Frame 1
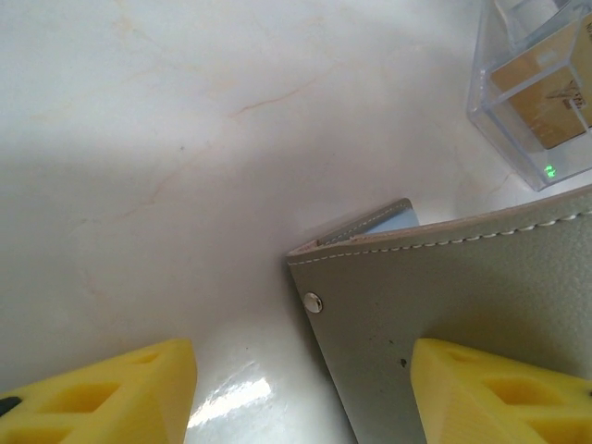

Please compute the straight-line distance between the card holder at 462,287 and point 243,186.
67 millimetres

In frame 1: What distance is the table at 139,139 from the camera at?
93 millimetres

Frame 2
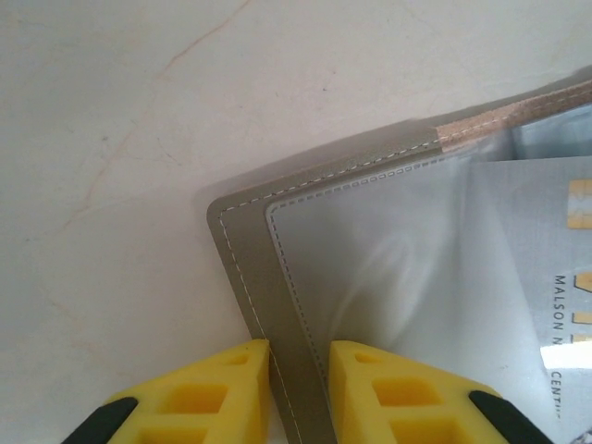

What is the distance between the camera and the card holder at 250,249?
88 millimetres

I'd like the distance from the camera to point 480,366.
93 millimetres

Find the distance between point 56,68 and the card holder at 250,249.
61 millimetres

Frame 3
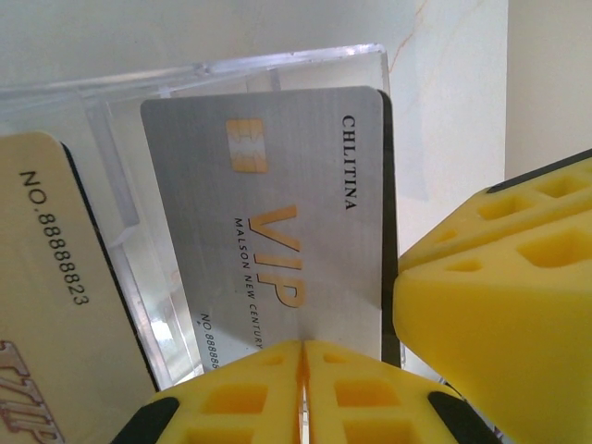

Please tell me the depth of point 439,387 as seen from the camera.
65 millimetres

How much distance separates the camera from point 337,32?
170 millimetres

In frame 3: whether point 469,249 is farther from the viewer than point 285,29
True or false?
false

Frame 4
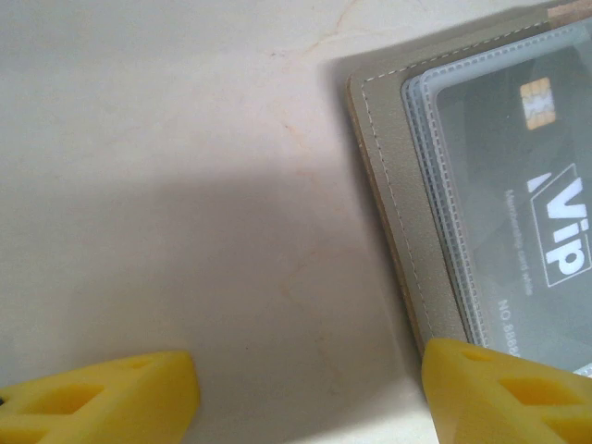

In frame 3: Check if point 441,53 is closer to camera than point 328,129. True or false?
false

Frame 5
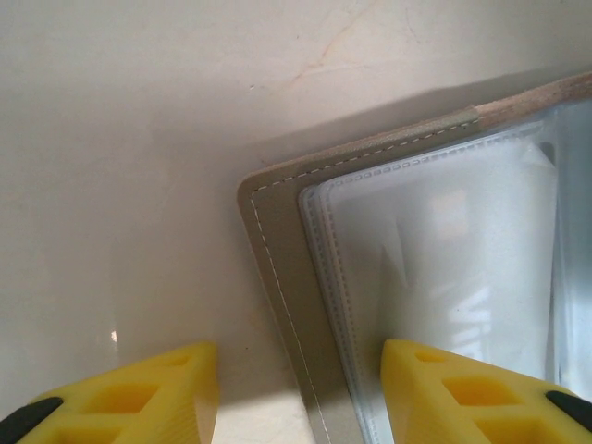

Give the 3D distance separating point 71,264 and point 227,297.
36 millimetres

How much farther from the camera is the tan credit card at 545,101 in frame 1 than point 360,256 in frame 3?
140 millimetres

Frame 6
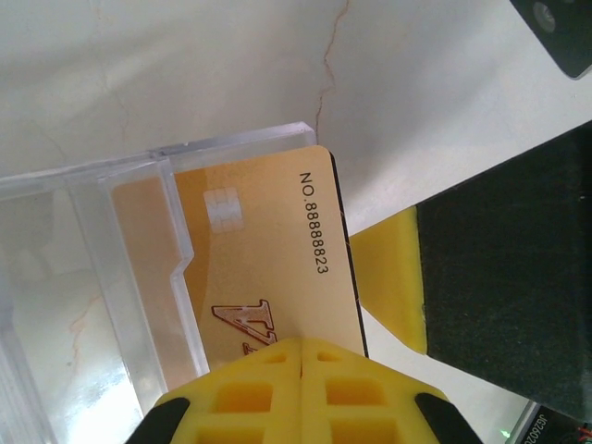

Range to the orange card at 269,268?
86 millimetres

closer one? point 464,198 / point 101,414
point 464,198

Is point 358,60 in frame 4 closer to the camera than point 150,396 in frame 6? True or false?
true

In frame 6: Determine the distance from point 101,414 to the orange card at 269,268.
89 millimetres

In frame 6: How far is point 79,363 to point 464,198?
126 millimetres

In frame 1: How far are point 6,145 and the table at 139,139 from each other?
27 millimetres

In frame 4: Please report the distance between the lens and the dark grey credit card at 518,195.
91 millimetres

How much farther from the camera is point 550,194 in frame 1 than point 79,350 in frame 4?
195 millimetres

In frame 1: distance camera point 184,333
97 millimetres

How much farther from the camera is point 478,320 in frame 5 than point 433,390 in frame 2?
27 millimetres

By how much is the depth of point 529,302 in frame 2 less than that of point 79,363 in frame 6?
27 millimetres

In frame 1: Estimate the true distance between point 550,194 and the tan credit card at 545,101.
91 millimetres

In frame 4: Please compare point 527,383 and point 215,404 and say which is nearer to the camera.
point 527,383

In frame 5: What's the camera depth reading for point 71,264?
81 millimetres

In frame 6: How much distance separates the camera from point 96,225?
118 millimetres

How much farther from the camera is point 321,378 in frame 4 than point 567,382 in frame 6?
24 millimetres

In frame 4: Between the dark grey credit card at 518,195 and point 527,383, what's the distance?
45 millimetres

